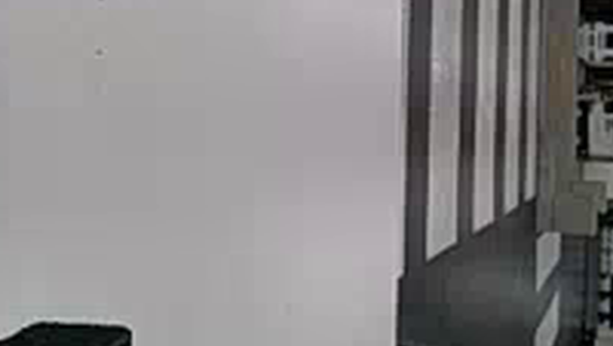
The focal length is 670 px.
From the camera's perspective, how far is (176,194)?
0.352 meters

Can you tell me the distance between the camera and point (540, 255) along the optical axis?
6714 mm

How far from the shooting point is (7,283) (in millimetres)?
268

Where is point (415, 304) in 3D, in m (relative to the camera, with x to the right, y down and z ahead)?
(0.508, 0.605, 3.079)

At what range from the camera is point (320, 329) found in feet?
1.662

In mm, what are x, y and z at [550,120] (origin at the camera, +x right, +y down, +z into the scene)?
(2489, -529, 6558)

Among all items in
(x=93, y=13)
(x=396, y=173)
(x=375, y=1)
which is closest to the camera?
(x=93, y=13)

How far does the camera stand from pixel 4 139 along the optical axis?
0.262 meters

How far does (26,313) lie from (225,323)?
14.0 centimetres

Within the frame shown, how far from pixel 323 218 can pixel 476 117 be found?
142.77 inches

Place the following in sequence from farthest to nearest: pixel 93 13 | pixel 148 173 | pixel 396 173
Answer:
pixel 396 173 → pixel 148 173 → pixel 93 13

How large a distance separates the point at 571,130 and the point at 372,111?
23.096 feet

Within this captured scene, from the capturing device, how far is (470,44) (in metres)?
3.792

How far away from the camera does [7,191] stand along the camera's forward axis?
0.265m

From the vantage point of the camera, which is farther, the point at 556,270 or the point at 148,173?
the point at 556,270

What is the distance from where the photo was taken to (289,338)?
0.466 metres

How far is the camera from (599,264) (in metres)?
11.593

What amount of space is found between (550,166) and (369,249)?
6.300 meters

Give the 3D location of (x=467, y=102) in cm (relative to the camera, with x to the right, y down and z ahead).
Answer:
(93.1, -40.7, 374.9)

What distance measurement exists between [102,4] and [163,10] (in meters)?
0.041

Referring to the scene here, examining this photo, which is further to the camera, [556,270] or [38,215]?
[556,270]

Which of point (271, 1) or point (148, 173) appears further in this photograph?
point (271, 1)

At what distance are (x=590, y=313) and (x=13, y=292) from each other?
42.118ft
